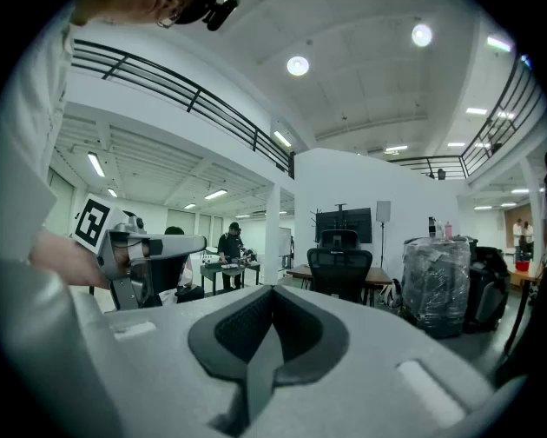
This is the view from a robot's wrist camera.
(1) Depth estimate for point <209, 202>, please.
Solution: approximately 5.10 m
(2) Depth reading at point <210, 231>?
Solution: approximately 6.93 m
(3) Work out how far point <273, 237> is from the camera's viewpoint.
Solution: approximately 2.82 m
